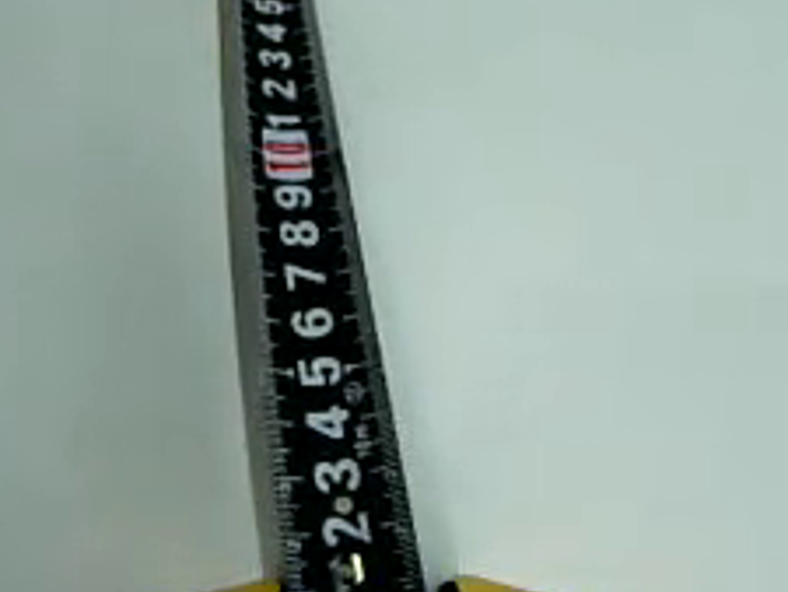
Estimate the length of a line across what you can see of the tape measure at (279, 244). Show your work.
True span ≈ 2.6 cm
Edge pixels: (235, 253), (355, 229)
Span in the image = √((355 − 235)² + (253 − 229)²) = 122 px
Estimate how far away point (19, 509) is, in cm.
12.9
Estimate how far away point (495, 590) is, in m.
0.097
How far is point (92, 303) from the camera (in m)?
0.151
